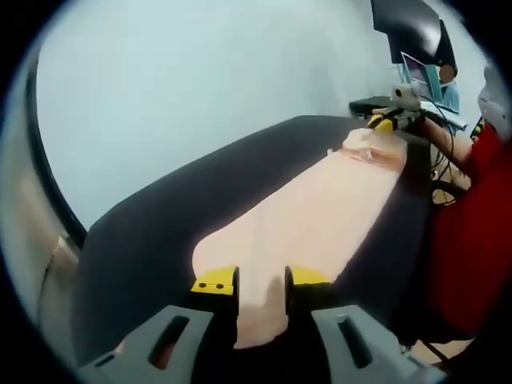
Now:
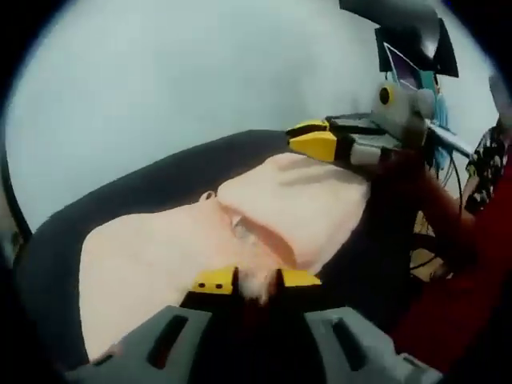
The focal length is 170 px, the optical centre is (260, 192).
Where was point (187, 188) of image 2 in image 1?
[308, 149]
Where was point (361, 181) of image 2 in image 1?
[403, 140]
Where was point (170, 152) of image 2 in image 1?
[244, 134]
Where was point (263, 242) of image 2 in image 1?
[380, 161]
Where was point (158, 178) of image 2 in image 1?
[267, 148]
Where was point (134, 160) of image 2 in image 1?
[213, 141]
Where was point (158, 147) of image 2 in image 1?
[235, 130]
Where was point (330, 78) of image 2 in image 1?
[350, 68]
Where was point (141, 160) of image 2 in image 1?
[220, 141]
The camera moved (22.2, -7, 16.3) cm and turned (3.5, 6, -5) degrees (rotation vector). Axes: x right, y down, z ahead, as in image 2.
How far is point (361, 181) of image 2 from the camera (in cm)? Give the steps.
In image 1: (403, 140)
Lens distortion: too large to triangulate
Estimated depth ≈ 18.9 cm
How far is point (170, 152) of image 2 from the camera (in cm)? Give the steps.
In image 1: (244, 134)
Lens distortion: too large to triangulate
Estimated depth ≈ 58.1 cm
